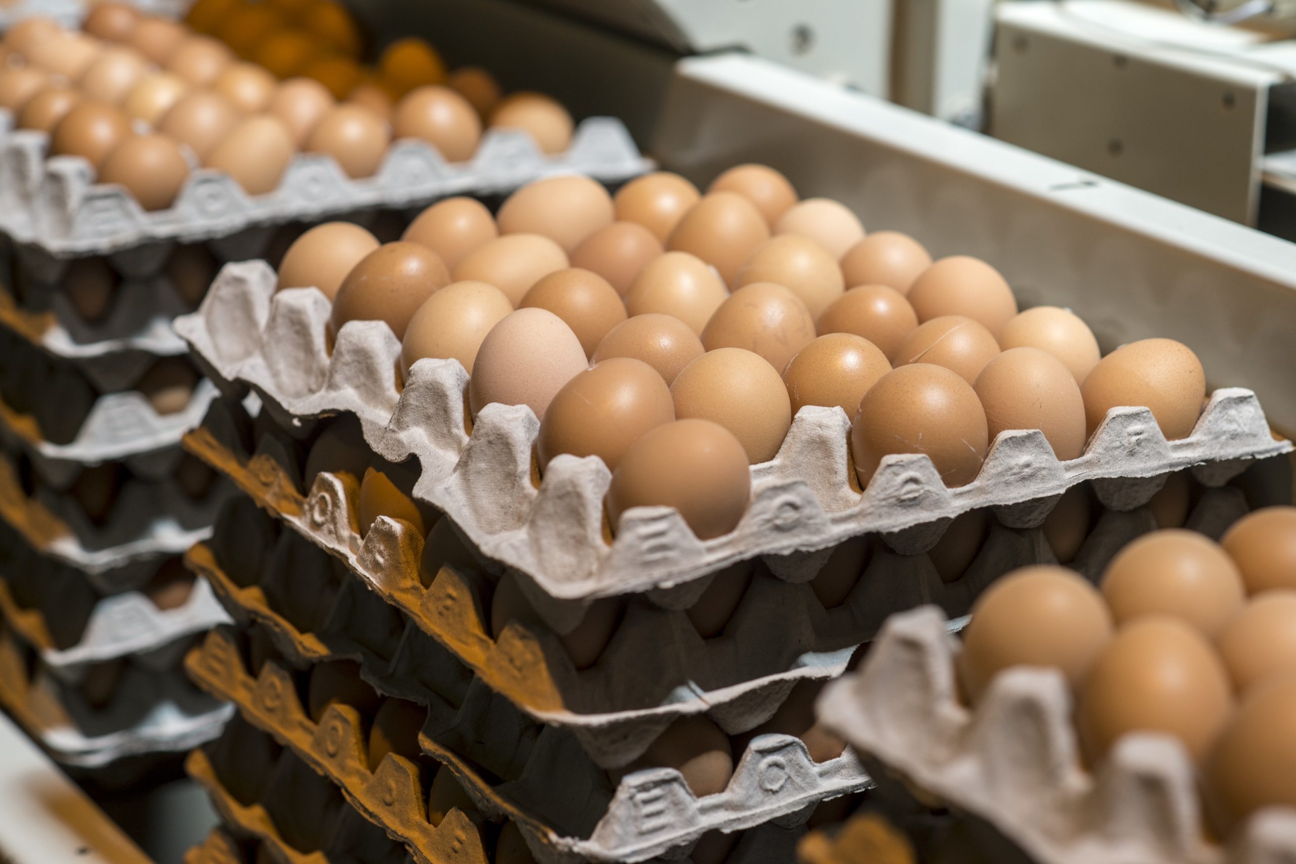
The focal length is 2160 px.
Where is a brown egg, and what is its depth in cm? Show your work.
Location: (1035, 627)
Edge pixels: (959, 654), (1104, 605)
Apparent size = √((1104 - 959)² + (654 - 605)²) = 153 px
Physical size ≈ 4.5 cm
Depth = focal length × physical size / apparent size = 2160 × 4.5 / 153 = 63.5 cm
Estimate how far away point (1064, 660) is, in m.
0.630
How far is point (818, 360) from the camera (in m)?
0.837
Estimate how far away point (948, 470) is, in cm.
79.1
